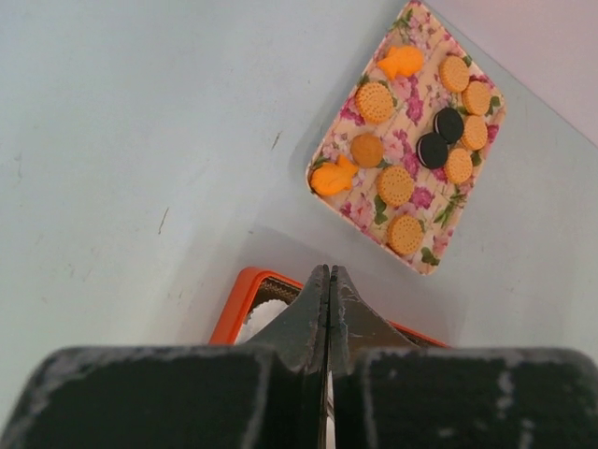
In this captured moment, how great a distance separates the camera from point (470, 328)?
0.535 meters

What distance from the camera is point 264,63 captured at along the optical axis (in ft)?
1.389

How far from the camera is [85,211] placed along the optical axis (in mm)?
357

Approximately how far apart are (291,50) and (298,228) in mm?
193

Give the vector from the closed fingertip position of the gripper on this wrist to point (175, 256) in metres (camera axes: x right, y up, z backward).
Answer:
(-0.126, -0.012, -0.237)

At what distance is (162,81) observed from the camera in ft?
1.258

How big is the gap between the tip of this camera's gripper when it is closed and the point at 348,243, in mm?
315

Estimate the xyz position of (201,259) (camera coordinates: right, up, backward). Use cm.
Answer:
(-9.2, -3.4, -39.5)

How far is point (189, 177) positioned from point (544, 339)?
581 mm

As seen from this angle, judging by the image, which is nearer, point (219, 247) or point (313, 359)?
point (313, 359)

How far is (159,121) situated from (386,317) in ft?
1.076

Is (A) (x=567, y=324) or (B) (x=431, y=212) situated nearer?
(B) (x=431, y=212)

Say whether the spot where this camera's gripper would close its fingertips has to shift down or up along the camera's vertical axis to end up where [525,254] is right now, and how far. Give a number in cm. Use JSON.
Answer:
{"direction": "down", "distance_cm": 2.8}

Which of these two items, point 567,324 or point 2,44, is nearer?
point 2,44

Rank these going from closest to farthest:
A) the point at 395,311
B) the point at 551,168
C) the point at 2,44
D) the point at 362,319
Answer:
the point at 362,319 < the point at 2,44 < the point at 395,311 < the point at 551,168

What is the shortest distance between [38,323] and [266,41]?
0.334 m

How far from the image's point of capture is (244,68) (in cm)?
41.5

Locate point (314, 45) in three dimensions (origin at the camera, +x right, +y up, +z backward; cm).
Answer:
(1.8, 19.9, -44.7)

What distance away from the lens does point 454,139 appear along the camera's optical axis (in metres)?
0.508

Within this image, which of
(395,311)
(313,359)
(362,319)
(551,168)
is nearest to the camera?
(313,359)

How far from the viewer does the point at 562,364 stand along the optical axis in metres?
0.031

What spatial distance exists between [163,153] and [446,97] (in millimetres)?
365

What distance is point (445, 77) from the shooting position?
51.1cm

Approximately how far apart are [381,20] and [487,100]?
0.618ft

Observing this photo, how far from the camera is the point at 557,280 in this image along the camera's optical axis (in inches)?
24.27

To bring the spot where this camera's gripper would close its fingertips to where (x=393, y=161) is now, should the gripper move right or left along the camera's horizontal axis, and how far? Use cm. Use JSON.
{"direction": "right", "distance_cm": 10.5}

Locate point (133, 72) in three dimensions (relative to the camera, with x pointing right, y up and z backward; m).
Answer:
(-0.148, 0.136, -0.374)
